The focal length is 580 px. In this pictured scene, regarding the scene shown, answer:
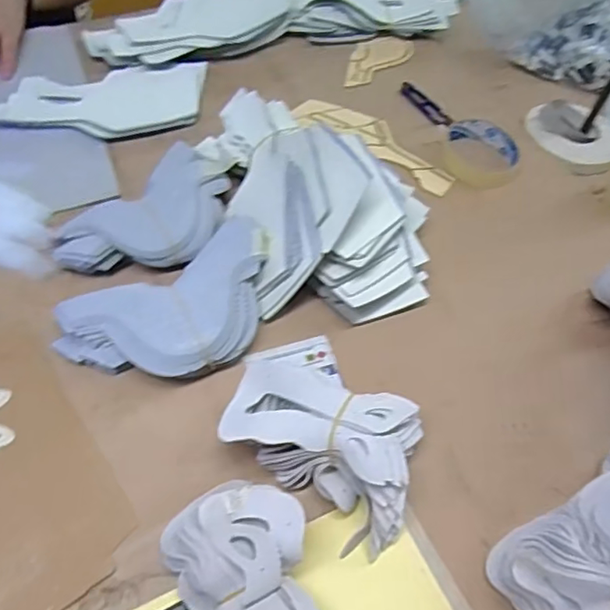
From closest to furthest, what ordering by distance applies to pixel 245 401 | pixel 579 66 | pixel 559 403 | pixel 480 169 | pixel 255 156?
pixel 245 401
pixel 559 403
pixel 255 156
pixel 480 169
pixel 579 66

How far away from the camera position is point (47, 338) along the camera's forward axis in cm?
47.2

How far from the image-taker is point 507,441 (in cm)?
45.9

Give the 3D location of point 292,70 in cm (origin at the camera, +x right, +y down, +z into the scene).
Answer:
(-1.6, -28.6, 71.4)

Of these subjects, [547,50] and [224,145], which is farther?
[547,50]

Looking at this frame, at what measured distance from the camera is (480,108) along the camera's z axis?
2.314ft

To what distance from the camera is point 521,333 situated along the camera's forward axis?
521 mm

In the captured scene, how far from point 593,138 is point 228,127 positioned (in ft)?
1.451

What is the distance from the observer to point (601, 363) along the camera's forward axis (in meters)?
0.501

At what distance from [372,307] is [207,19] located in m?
0.437

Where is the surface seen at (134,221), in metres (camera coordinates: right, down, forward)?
(-0.148, -0.073, 0.505)

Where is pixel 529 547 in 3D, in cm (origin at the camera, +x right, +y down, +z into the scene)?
(14.3, 15.5, 36.7)

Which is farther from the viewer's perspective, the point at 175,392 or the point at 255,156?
the point at 255,156

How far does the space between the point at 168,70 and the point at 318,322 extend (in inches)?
14.70

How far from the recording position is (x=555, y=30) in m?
0.797

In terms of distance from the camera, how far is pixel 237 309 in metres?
0.463

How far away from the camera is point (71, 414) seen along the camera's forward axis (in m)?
0.437

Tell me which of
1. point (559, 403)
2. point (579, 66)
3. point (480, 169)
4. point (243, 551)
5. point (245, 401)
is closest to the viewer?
point (243, 551)

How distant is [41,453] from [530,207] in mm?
516

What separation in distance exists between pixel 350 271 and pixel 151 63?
1.252ft

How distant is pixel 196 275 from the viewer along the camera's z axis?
1.541 ft

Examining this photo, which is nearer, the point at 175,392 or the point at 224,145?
the point at 175,392

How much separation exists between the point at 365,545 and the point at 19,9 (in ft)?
2.228
